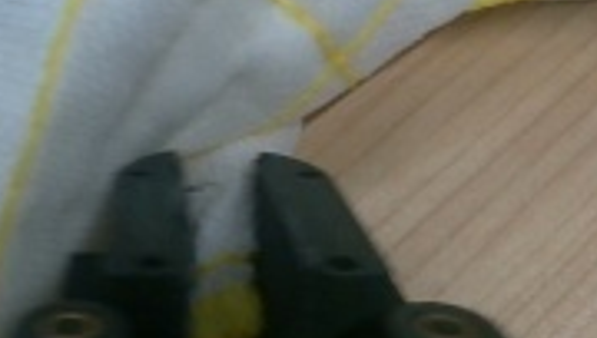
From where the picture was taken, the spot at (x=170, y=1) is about 9 cm away.
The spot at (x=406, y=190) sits 12 cm from the camera.
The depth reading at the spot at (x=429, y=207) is 12 cm.
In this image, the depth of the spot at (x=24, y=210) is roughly 9 cm.
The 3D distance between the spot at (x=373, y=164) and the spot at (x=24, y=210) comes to 6 cm.
